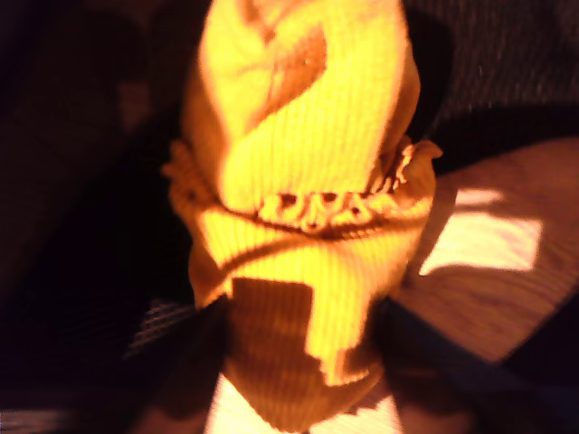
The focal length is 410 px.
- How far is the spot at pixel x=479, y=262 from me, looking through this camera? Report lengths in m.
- 0.148m.
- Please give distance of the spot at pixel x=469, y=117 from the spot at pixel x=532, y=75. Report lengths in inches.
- 0.9in.
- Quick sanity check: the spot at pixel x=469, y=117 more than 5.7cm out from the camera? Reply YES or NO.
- YES.
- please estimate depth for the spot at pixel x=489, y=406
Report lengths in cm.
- 6.9cm.
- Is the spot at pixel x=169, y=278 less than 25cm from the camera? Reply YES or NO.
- YES.
